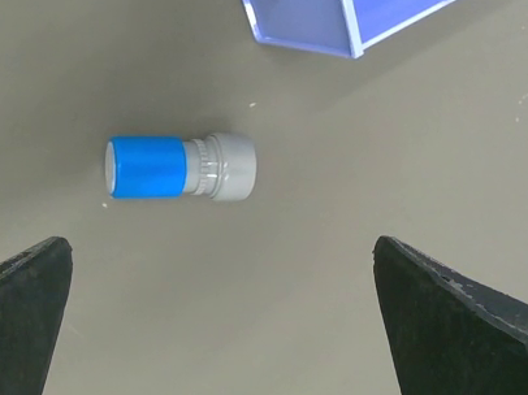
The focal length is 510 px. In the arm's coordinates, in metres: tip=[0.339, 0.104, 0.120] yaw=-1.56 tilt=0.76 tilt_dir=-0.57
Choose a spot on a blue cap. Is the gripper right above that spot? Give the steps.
Blue cap: at (146, 165)
Going straight down, the gripper lands at: (137, 187)
Gap right in the picture ≈ 0.004 m
Gap up in the picture ≈ 0.009 m
Picture right, in the arm's axes = (cos(yaw), sin(yaw)) = (cos(-1.56), sin(-1.56)) = (0.011, -1.000)
Picture up, in the arm's axes = (-sin(yaw), cos(yaw)) = (1.000, 0.011)
Move = gap right * picture right + gap up * picture up = 0.004 * (0.011, -1.000) + 0.009 * (1.000, 0.011) = (0.009, -0.004) m
New position = tip + move = (0.339, 0.104) + (0.009, -0.004) = (0.348, 0.100) m
Length of the move = sqrt(0.009^2 + (-0.004)^2) = 0.010 m
Lined up (within 0.02 m)? 0.010 < 0.02, so yes
